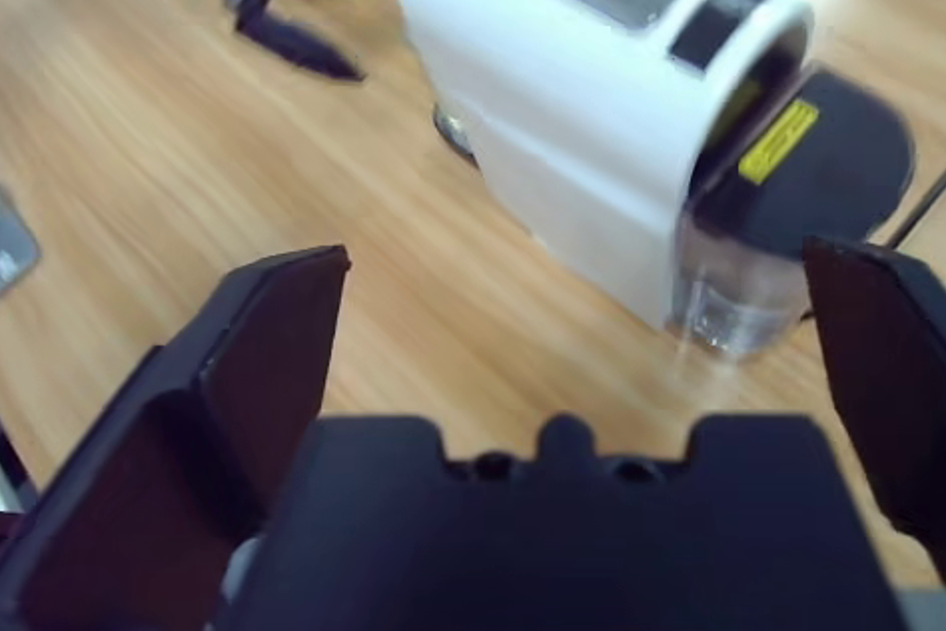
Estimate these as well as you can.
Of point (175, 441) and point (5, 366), point (175, 441) is higher.
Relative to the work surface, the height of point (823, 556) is 350mm.
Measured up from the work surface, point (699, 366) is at 0mm.
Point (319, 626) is 356mm above the work surface.
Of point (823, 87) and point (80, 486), point (823, 87) is lower.
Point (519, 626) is 355mm above the work surface.
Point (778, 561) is 350mm above the work surface.
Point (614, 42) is 215mm above the work surface.
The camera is 403mm above the work surface.
